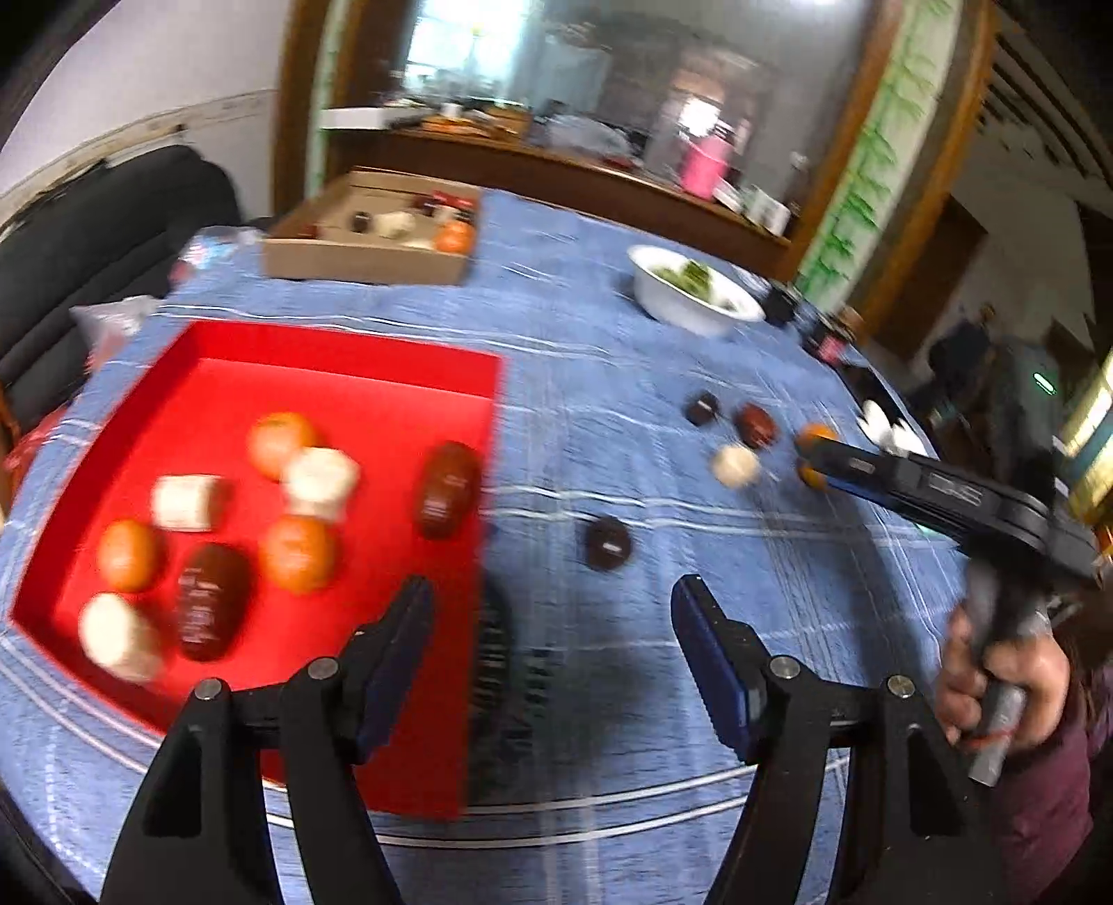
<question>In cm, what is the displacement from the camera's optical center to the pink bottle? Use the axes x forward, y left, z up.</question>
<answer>(66.0, -31.4, 63.0)</answer>
